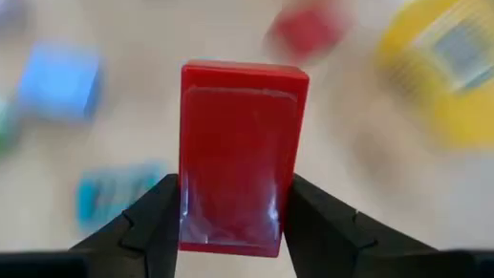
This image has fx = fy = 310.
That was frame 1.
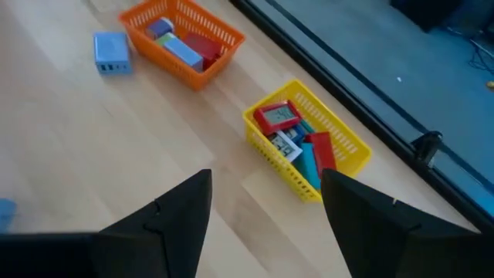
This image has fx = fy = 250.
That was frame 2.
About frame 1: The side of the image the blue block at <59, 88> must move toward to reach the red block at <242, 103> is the right.
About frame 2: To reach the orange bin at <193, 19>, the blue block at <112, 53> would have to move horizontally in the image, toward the right.
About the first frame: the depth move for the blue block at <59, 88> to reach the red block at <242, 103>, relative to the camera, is closer
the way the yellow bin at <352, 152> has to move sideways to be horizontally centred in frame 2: left.
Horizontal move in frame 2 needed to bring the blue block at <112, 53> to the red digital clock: right.
